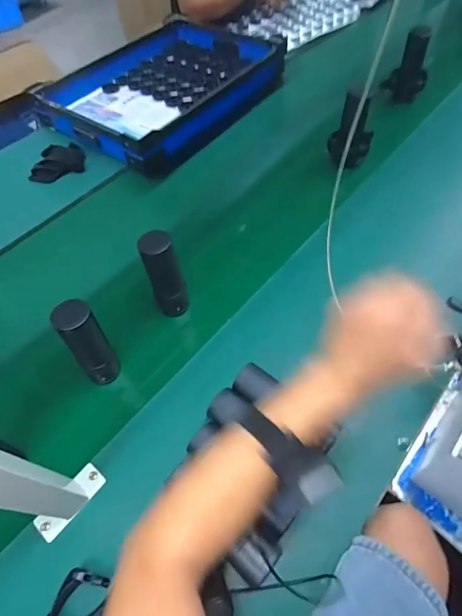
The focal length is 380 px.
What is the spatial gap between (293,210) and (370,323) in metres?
0.60

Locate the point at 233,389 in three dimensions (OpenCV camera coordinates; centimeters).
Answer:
(0.4, 12.3, 56.8)

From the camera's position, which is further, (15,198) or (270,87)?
(270,87)

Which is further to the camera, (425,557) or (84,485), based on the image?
(84,485)

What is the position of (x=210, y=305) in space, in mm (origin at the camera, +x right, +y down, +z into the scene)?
(-56, -6, 1022)

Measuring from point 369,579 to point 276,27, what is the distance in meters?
1.58

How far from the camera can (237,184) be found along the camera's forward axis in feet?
3.07

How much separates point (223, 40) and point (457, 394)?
1307 millimetres

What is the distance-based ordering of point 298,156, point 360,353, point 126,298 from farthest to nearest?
point 298,156 → point 126,298 → point 360,353

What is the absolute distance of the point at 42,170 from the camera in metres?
0.94

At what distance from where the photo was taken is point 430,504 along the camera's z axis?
518 millimetres

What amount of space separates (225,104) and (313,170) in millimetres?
362

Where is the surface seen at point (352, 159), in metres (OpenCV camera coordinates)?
(0.294, -0.362, 0.913)

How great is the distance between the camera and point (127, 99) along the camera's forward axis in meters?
1.15

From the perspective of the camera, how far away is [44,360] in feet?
2.62

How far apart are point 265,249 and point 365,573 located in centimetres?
70.7

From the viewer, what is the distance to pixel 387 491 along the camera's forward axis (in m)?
0.53

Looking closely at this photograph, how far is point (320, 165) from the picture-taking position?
85.7 centimetres

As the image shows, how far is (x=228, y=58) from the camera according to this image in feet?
4.01

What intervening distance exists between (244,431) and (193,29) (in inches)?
57.52

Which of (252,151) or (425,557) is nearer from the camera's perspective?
(425,557)

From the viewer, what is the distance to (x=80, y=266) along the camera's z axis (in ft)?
3.29

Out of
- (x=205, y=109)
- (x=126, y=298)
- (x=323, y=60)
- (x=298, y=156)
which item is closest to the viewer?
(x=126, y=298)
